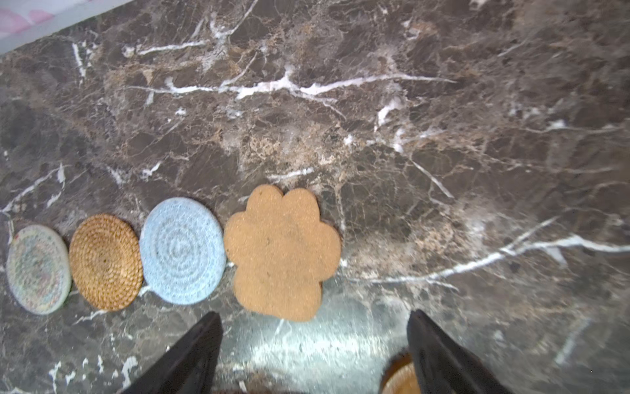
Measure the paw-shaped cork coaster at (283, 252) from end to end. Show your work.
True size ≈ 11.5 cm
Endpoints: (274, 316), (288, 192)
Apparent size = √((288 − 274)² + (316 − 192)²) = 125 px
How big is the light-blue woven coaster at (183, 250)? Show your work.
True size ≈ 10.9 cm
Endpoints: (173, 197), (191, 304)
Apparent size = √((191 − 173)² + (304 − 197)²) = 109 px
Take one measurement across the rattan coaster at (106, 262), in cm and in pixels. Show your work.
True size ≈ 10.8 cm
Endpoints: (97, 214), (113, 311)
Apparent size = √((113 − 97)² + (311 − 214)²) = 98 px
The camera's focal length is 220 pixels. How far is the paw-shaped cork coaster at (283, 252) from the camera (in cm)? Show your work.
Distance = focal length × true size ÷ apparent size = 220 × 11.5 ÷ 125 = 20.2 cm
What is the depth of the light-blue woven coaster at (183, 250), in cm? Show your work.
Distance = focal length × true size ÷ apparent size = 220 × 10.9 ÷ 109 = 22.0 cm
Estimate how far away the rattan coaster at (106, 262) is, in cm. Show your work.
Distance = focal length × true size ÷ apparent size = 220 × 10.8 ÷ 98 = 24.2 cm
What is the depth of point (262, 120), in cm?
21.7
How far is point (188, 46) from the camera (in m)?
0.23
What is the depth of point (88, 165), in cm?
26.2
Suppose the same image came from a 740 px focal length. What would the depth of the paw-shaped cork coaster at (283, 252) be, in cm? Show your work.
Distance = focal length × true size ÷ apparent size = 740 × 11.5 ÷ 125 = 68.1 cm
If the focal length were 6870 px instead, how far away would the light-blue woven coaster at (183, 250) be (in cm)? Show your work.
Distance = focal length × true size ÷ apparent size = 6870 × 10.9 ÷ 109 = 687.0 cm
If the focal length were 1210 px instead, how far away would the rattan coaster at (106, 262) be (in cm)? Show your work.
Distance = focal length × true size ÷ apparent size = 1210 × 10.8 ÷ 98 = 133.3 cm
